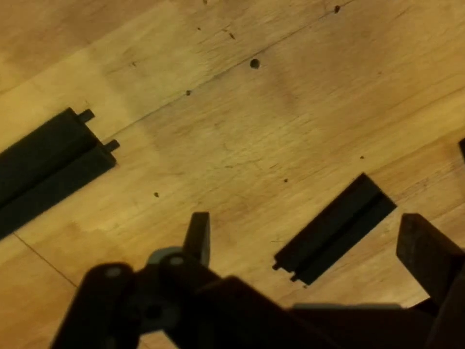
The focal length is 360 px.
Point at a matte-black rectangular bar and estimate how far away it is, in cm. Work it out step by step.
Pixel: (89, 166)
Edge pixels: (36, 185), (50, 207)
Size in pixels = √((50 − 36)² + (207 − 185)²) = 26 px
Real size ≈ 2.4 cm
Distance = focal length × real size / size in pixels = 360 × 2.4 / 26 = 33.2 cm
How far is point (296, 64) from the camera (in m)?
0.35
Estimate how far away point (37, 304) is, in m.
0.41
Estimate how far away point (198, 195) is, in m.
0.39
